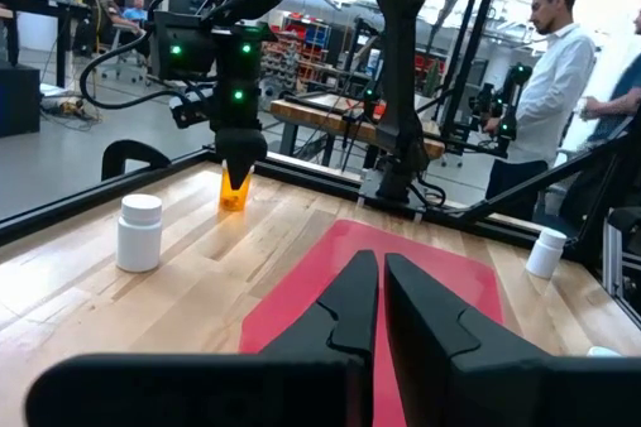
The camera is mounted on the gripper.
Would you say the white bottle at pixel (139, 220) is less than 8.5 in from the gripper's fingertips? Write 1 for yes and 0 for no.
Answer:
0
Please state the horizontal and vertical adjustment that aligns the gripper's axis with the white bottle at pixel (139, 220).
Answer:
8.3 in left, 3.7 in down
